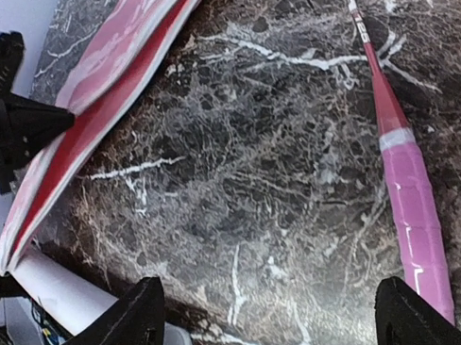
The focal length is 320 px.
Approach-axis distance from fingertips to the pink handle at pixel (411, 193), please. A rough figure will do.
8 centimetres.

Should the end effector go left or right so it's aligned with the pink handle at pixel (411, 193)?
Right.

